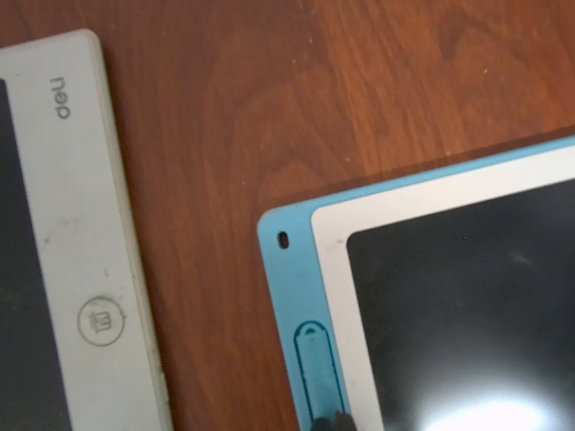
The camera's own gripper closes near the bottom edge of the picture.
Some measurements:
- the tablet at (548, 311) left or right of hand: Right.
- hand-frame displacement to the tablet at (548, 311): Right 2.4 inches; up 1.1 inches; forward 0.6 inches.
